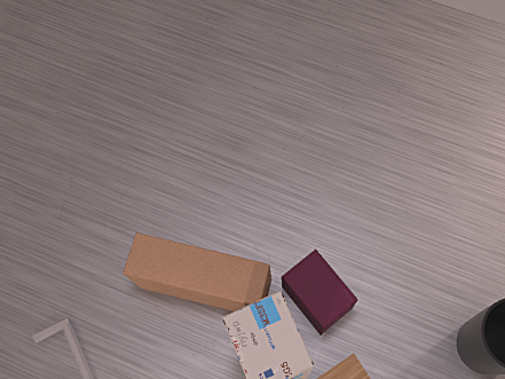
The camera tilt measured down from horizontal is 71°.
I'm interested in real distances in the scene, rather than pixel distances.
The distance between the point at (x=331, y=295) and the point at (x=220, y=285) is 8.8cm.
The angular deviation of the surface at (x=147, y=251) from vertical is 90°.
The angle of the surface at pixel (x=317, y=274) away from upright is 90°.
